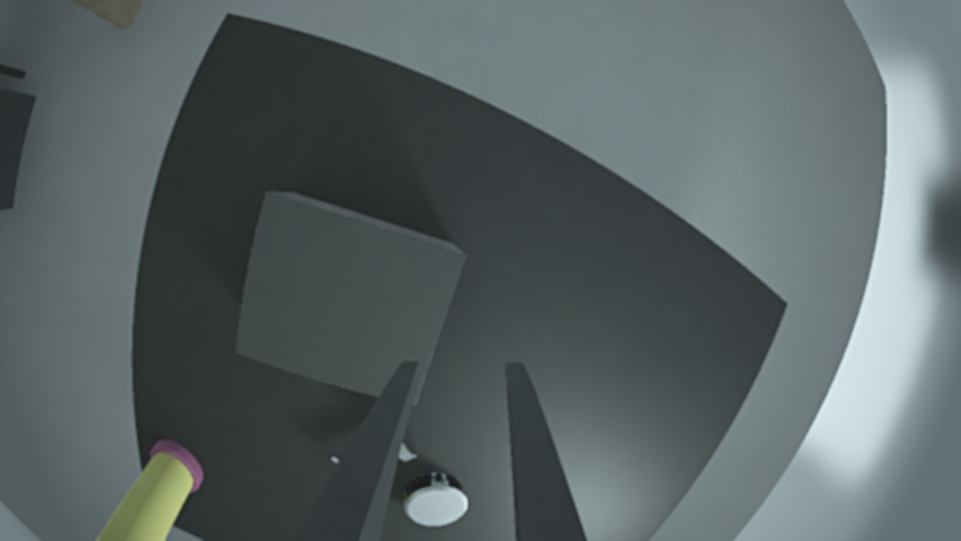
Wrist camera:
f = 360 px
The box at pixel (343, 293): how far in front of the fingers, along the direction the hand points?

15.5 centimeters

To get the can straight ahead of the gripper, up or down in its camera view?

down

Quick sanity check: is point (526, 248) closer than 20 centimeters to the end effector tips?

no

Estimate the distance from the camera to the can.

39.8 centimeters

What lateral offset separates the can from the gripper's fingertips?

left: 5.7 centimeters

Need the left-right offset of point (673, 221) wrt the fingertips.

right: 26.2 centimeters

